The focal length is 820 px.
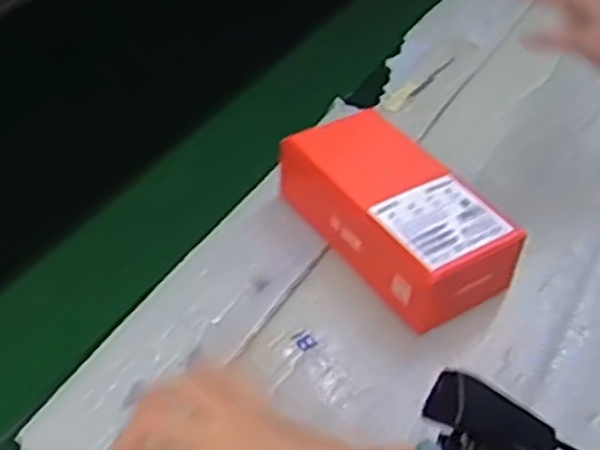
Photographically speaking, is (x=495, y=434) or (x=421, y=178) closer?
(x=495, y=434)

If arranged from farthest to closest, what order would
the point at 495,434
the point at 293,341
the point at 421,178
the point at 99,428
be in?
1. the point at 421,178
2. the point at 293,341
3. the point at 99,428
4. the point at 495,434

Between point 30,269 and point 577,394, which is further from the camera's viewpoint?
point 30,269

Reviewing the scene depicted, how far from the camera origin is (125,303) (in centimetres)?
90.4

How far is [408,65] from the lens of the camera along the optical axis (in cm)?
90.4

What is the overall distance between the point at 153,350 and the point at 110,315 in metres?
0.346

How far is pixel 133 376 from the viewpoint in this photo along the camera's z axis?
539 mm

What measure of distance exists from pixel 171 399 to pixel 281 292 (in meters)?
0.180

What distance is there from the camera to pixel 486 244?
0.573m

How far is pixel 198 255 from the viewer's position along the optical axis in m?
0.613

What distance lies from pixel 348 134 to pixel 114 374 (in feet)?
0.846

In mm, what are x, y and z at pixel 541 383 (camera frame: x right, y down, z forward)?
(165, 108, 560)

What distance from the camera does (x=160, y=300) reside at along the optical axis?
0.581 metres

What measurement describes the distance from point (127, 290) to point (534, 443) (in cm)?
56.0

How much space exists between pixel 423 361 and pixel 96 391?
21.8 cm

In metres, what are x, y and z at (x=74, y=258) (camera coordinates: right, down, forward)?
(-0.244, 0.036, 0.893)

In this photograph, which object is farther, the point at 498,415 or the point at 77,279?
the point at 77,279

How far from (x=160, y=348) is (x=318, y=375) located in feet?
0.355

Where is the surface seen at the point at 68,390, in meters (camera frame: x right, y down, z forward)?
(-0.149, 0.107, 0.533)

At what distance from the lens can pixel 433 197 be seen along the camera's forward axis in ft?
2.002

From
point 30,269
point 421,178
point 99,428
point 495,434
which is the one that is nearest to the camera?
point 495,434

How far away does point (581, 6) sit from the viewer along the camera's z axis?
683 mm

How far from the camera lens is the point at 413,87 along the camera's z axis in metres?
0.841
